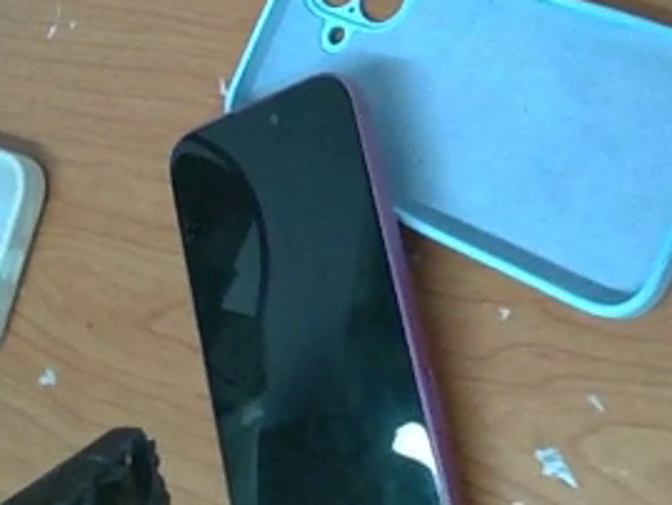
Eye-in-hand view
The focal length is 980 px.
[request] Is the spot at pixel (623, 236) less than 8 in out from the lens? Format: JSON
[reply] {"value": false}
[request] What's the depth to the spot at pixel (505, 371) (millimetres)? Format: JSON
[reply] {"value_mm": 266}
